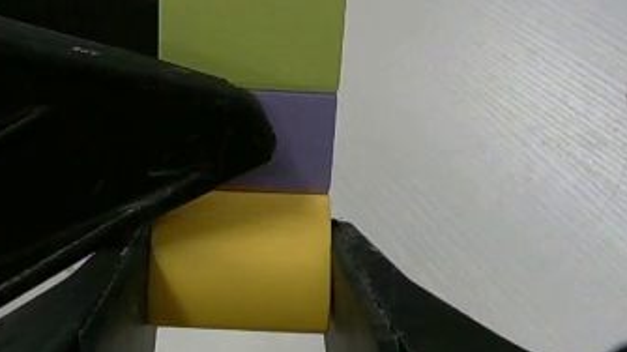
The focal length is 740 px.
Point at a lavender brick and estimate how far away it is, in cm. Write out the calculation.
Pixel: (302, 117)
Endpoints: (280, 189), (283, 92)
Span in the image = √((283 - 280)² + (189 - 92)²) = 97 px
Actual span ≈ 1.8 cm
Depth = focal length × actual span / span in the image = 740 × 1.8 / 97 = 13.7 cm
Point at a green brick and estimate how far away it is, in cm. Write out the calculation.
Pixel: (259, 23)
Endpoints: (162, 7), (344, 17)
Span in the image = √((344 - 162)² + (17 - 7)²) = 182 px
Actual span ≈ 3.1 cm
Depth = focal length × actual span / span in the image = 740 × 3.1 / 182 = 12.6 cm
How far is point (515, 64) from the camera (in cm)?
38.4
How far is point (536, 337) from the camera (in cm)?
33.4
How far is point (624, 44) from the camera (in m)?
0.359
